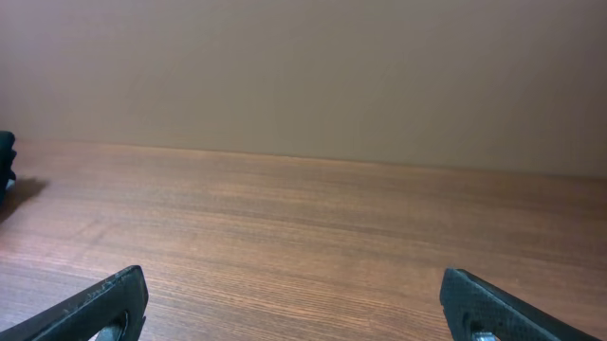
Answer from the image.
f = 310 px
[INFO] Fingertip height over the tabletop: 18.8 centimeters
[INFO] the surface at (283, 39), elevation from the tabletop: 23.0 centimeters
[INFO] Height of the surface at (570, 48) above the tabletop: 21.5 centimeters
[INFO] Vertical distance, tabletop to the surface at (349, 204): 0.0 centimeters
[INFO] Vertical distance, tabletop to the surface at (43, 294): 0.0 centimeters
